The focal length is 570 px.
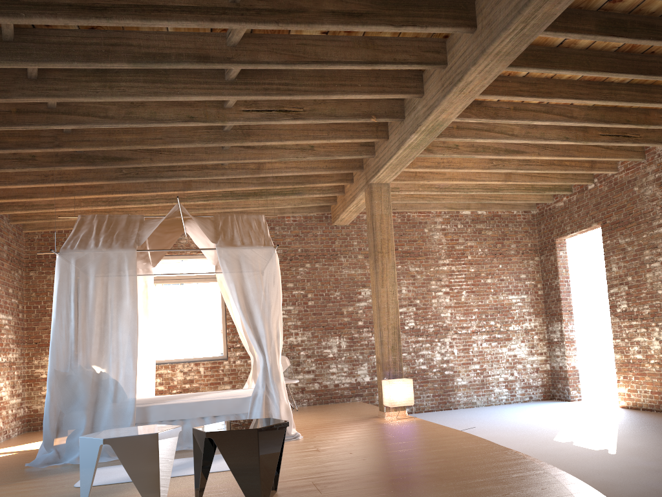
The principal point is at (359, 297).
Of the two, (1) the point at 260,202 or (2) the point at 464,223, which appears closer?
(1) the point at 260,202

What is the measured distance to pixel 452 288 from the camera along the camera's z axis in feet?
35.0

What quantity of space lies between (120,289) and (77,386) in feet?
3.43

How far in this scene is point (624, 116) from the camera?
6.93 m

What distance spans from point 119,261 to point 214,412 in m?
1.86

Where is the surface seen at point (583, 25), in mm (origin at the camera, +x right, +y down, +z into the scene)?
(1865, -2276, 4771)

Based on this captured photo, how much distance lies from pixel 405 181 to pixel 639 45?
383 cm

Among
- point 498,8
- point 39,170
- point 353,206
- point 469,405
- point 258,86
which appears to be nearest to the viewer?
point 498,8

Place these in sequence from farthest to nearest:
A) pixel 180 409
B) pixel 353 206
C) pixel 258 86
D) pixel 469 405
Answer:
pixel 469 405 > pixel 353 206 > pixel 180 409 > pixel 258 86

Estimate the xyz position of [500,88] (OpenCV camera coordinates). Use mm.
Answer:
(1445, -2148, 5868)

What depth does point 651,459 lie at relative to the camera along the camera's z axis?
17.5 ft

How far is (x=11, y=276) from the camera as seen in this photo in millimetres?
8335

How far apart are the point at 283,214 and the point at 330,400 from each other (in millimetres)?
3330

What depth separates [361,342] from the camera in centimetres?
1012

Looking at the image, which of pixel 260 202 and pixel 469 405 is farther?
pixel 469 405

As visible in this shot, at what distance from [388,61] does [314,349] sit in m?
5.84

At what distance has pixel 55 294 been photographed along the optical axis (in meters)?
5.70

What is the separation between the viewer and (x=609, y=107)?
6890mm

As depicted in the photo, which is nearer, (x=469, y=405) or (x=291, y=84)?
(x=291, y=84)

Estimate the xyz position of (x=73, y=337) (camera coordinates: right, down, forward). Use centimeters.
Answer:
(-284, 39, 567)

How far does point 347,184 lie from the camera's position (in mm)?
8487

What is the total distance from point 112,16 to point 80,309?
9.79 ft

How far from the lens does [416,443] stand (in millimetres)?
5323
